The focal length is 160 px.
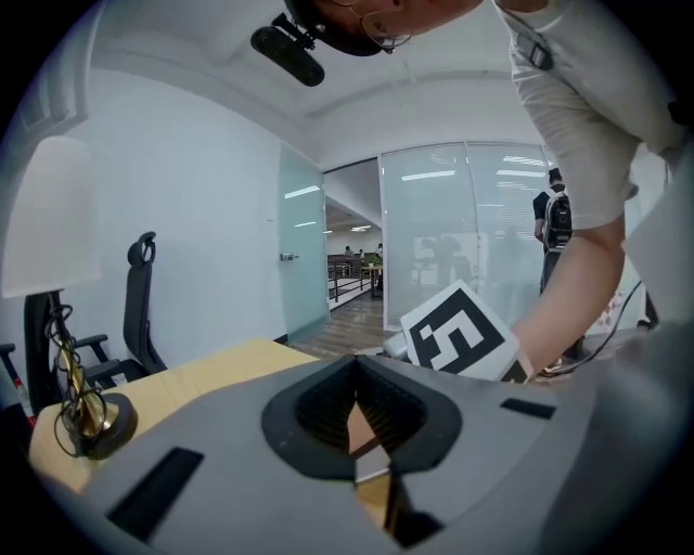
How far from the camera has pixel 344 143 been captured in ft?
6.62

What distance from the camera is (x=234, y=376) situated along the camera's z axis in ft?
0.84

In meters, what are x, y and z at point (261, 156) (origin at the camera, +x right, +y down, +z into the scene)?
(-0.911, -1.249, 1.339)

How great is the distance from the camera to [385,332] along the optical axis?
211.9cm

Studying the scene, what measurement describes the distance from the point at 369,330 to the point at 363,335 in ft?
0.61

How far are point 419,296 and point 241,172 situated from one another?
2.30 metres

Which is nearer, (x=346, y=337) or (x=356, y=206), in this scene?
(x=346, y=337)

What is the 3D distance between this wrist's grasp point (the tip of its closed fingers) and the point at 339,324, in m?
2.39

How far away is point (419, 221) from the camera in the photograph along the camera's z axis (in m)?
1.77

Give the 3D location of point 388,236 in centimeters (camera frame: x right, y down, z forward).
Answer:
(47.4, -49.5, 193.7)

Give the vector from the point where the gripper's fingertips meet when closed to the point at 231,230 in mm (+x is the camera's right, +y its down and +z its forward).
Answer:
(-1010, -450, 1066)

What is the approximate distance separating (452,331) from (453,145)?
242.5 cm

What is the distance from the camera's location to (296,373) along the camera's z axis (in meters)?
0.08

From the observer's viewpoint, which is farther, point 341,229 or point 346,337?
point 341,229

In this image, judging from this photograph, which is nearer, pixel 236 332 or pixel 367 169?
pixel 236 332

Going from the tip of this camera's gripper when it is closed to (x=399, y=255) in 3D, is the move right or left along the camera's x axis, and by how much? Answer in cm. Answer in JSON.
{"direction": "right", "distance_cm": 59.1}

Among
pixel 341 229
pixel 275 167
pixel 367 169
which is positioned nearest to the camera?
pixel 275 167

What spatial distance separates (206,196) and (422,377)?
1600mm

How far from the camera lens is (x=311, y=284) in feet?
6.98

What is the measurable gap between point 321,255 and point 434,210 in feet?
5.18

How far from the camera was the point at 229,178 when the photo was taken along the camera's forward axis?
109.0 centimetres

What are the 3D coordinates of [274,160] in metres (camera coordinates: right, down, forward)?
(-0.829, -1.285, 1.484)

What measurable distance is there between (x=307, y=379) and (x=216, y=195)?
1589mm

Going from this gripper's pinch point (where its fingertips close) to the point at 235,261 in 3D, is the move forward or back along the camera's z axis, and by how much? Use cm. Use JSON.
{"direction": "forward", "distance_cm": 112.2}

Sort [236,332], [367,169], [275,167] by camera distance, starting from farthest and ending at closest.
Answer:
[367,169]
[275,167]
[236,332]

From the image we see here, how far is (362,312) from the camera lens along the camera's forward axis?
2.89 m

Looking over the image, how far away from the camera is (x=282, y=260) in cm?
169.4
